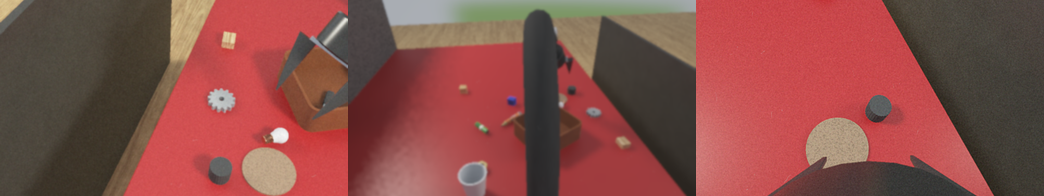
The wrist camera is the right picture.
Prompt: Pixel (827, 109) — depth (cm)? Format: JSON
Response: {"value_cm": 31.9}

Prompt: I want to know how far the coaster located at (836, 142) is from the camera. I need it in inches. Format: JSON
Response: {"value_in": 11.5}

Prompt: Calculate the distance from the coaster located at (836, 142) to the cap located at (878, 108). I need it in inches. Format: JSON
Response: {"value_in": 3.3}

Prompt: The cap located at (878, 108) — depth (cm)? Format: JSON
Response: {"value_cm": 30.9}

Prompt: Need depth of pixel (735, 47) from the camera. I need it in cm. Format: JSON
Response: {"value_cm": 32.8}

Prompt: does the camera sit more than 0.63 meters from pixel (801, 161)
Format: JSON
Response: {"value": false}

